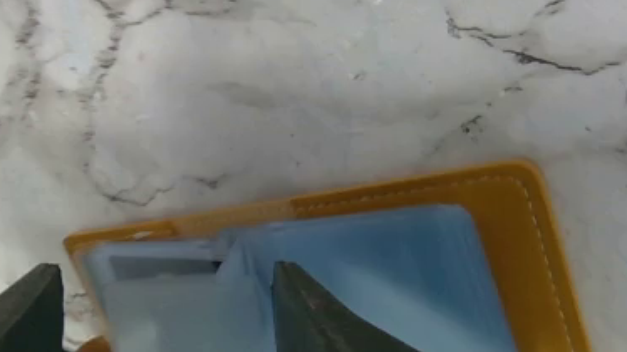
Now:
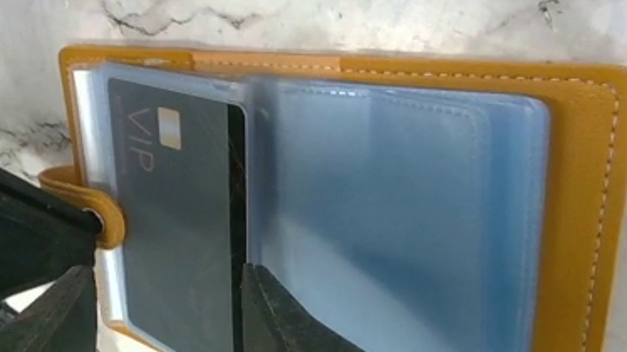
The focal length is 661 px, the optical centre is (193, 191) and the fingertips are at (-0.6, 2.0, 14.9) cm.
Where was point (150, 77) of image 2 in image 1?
[142, 250]
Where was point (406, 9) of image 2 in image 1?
[351, 149]
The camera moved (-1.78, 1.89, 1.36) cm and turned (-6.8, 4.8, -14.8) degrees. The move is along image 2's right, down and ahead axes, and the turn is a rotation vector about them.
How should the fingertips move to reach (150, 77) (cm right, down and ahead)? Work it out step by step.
Match in image 1: (142, 250)
Lens distortion: small
Without the rotation = (142, 250) rotated by (6.8, -4.8, 14.8) degrees = (83, 150)
Parallax in y = 150 - 77 = 73 px
Pixels from centre = 150 - 191 = -41 px
Depth = (focal length · move down - pixels from centre · move ahead) / parallax = (661 · 1.89 - (-41) · 1.36) / 73 = (1249.29 - (-55.76)) / 73 = 1305.05 / 73 = 17.9 cm
Right of the camera = (x - centre x) · depth / focal length = (150 - 193) · 17.9 / 661 = -1.2 cm
Down from the camera = (y - centre y) · depth / focal length = (77 - 191) · 17.9 / 661 = -3.1 cm
Offset = (right, down, depth) - fingertips = (-1.2, -3.1, 17.9) - (-0.6, 2.0, 14.9) = (-0.6, -5.1, 3.0) cm
If I closed now, would that point be between the fingertips? no
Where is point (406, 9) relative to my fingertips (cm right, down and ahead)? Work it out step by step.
Match in image 1: (351, 149)
Lens distortion: small
Without the rotation = (351, 149) rotated by (6.8, -4.8, 14.8) degrees = (311, 106)
Parallax in y = 106 - 9 = 97 px
Pixels from centre = 106 - 191 = -85 px
Depth = (focal length · move down - pixels from centre · move ahead) / parallax = (661 · 1.89 - (-85) · 1.36) / 97 = (1249.29 - (-115.6)) / 97 = 1364.89 / 97 = 14.1 cm
Right of the camera = (x - centre x) · depth / focal length = (406 - 193) · 14.1 / 661 = 4.5 cm
Down from the camera = (y - centre y) · depth / focal length = (9 - 191) · 14.1 / 661 = -3.9 cm
Offset = (right, down, depth) - fingertips = (4.5, -3.9, 14.1) - (-0.6, 2.0, 14.9) = (5.1, -5.9, -0.8) cm
If I closed now, would that point be between the fingertips? no
